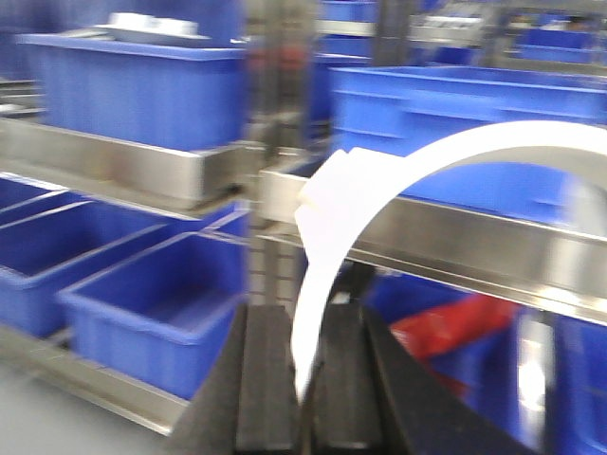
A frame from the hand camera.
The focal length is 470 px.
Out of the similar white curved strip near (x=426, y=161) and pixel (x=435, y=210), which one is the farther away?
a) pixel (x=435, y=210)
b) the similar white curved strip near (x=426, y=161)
a)
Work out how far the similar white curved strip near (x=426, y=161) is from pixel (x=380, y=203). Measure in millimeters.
16 millimeters
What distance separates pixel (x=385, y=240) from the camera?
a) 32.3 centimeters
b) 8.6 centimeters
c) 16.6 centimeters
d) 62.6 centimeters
d)
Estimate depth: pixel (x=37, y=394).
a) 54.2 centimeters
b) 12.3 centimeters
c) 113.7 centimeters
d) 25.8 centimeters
c)
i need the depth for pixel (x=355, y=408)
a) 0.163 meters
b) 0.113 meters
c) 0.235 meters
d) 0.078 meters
d)
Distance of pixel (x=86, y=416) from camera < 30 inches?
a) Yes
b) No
b)
